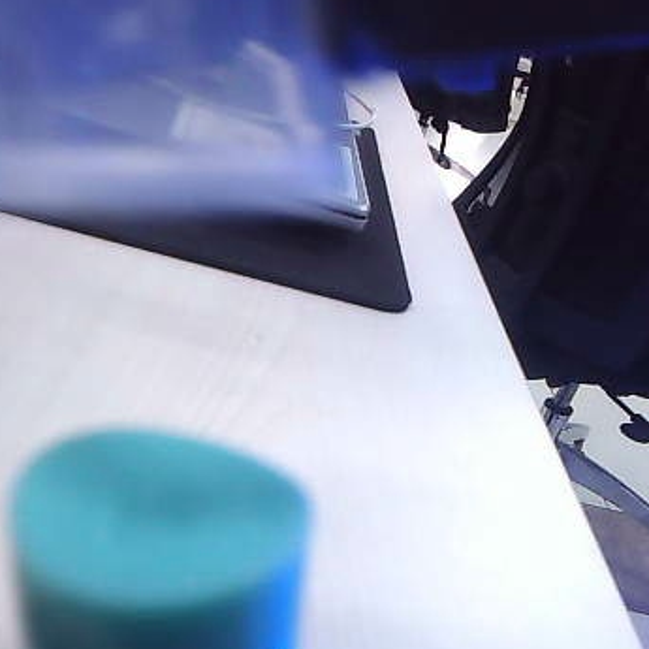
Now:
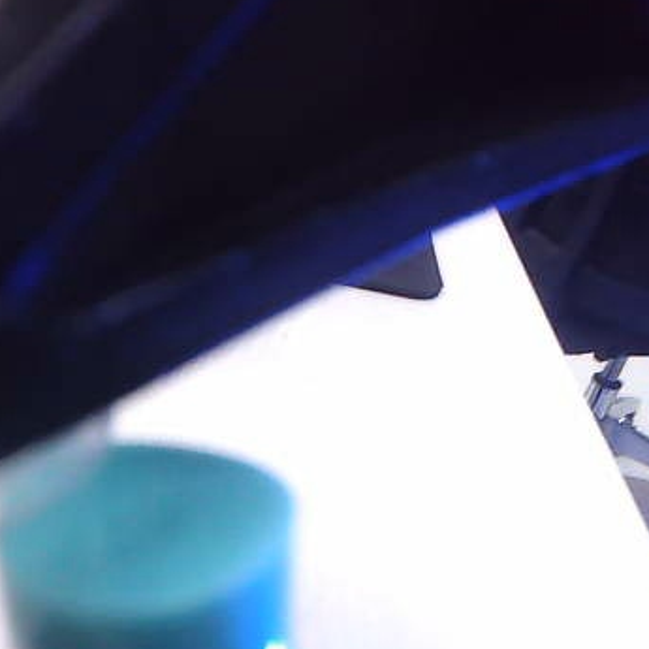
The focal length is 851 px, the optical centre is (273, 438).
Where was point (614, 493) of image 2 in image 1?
[562, 512]
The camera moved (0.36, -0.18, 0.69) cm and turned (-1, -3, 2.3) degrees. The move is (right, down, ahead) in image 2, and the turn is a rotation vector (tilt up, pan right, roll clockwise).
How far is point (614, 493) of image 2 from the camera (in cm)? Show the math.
In image 1: (562, 512)
Lens distortion: small
With the camera's turn undone = (562, 512) rotated by (1, 3, -2.3) degrees = (615, 486)
Shift in y = 486 - 493 = -7 px, too small to triangulate
Depth: about 24.5 cm
